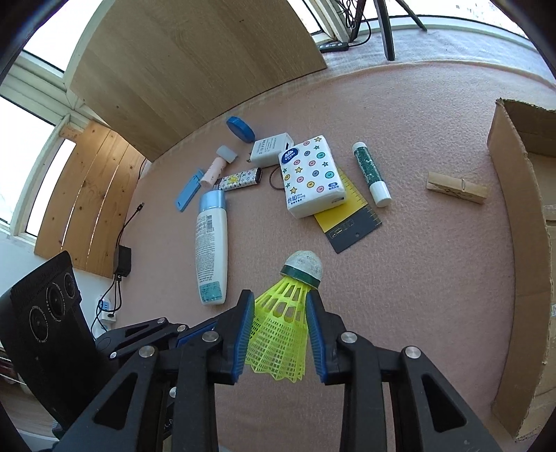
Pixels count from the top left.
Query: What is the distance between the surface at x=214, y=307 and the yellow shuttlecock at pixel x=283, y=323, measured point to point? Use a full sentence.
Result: The real-world distance between the surface at x=214, y=307 and the yellow shuttlecock at pixel x=283, y=323 is approximately 15.4 cm.
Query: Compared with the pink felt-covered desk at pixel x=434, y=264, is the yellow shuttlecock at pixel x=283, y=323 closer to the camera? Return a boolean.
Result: True
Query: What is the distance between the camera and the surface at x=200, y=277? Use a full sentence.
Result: The camera sees the surface at x=200, y=277 at a depth of 23.5 cm.
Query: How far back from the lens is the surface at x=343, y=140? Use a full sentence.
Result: Measured from the camera, the surface at x=343, y=140 is 21.6 cm away.
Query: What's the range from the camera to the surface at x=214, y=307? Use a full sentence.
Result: The estimated depth of the surface at x=214, y=307 from the camera is 24.3 cm.
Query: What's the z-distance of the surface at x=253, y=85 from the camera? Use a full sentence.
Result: The depth of the surface at x=253, y=85 is 32.8 cm.
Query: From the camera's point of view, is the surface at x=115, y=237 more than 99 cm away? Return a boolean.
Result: False
